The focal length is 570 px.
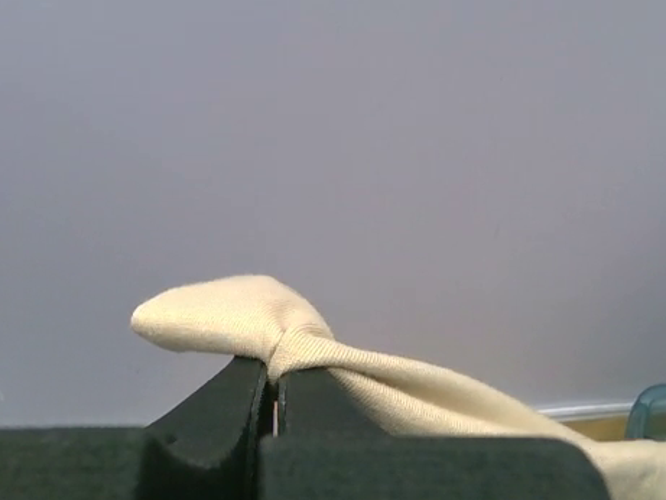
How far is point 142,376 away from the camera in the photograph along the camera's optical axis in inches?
28.21

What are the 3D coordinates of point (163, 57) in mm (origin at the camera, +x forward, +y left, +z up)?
(511, 155, 176)

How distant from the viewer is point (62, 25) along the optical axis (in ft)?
1.577

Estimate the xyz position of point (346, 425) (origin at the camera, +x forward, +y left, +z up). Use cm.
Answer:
(7.8, -0.2, -2.4)

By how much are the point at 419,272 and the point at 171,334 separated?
0.594 metres

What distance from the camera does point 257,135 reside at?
56.8 cm

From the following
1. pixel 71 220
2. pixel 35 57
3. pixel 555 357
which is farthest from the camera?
pixel 555 357

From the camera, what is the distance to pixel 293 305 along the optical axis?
134mm

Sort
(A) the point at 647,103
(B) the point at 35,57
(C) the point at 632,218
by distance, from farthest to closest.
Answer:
1. (C) the point at 632,218
2. (A) the point at 647,103
3. (B) the point at 35,57

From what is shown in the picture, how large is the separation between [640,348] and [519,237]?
1.064 ft

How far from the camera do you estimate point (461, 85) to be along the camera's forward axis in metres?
0.581

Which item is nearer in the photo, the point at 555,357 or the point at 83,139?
the point at 83,139

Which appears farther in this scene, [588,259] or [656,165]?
[588,259]

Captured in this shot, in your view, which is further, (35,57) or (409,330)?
(409,330)

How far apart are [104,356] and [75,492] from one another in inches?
28.39

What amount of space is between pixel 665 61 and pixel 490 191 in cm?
21.8

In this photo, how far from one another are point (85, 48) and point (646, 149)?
23.85 inches

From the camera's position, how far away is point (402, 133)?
0.598 m

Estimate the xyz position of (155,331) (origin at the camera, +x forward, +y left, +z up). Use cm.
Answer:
(12.7, 4.1, -1.9)

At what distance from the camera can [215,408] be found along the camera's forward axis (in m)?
0.086

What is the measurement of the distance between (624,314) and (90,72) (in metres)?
0.744

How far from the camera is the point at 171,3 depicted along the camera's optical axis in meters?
0.488

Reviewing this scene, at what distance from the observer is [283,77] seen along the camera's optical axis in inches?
21.35
